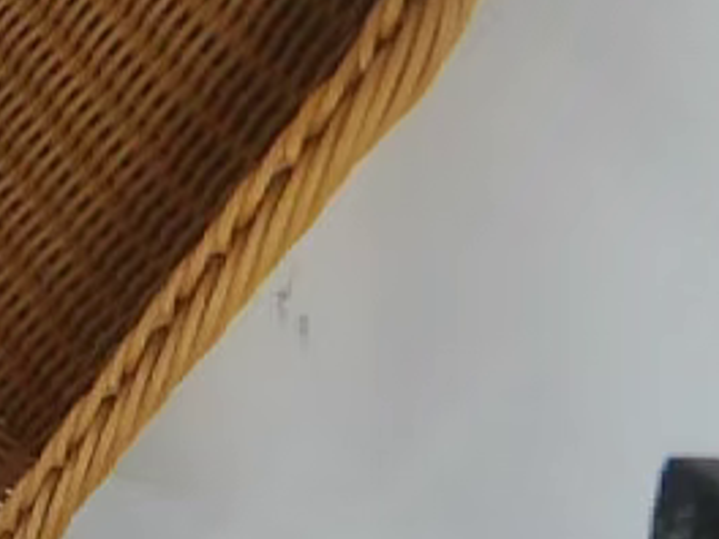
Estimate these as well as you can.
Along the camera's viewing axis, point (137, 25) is 14.1 in out.
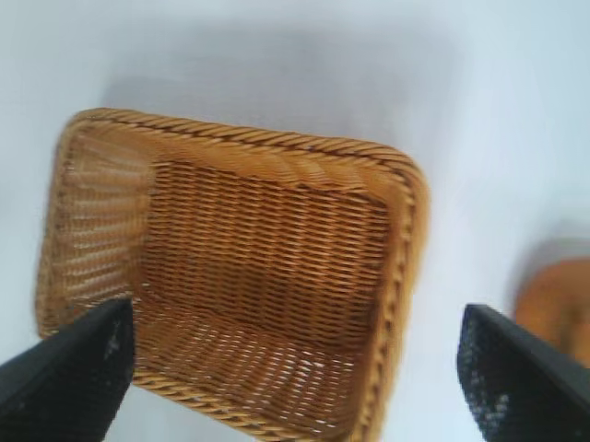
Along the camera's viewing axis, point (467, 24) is 12.8 in out.
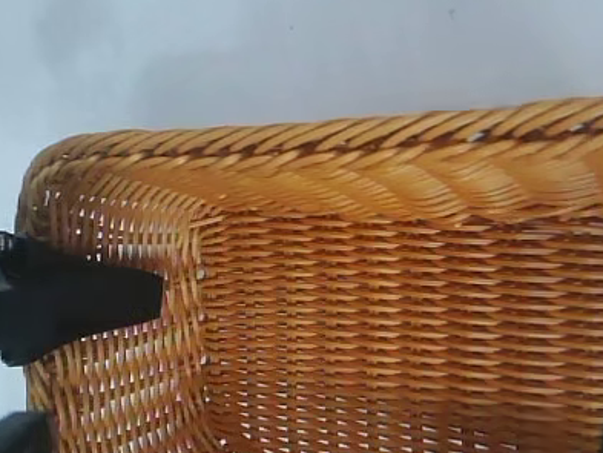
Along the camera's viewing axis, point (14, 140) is 18.4 in out.
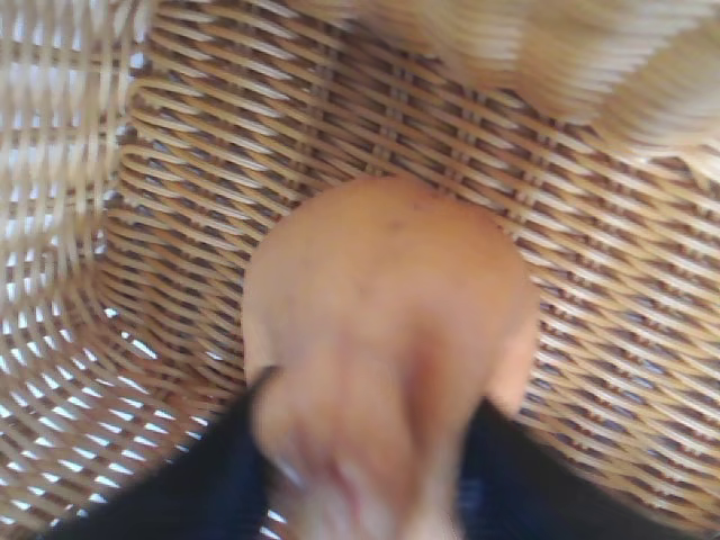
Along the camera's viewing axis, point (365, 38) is 6.0 in out.
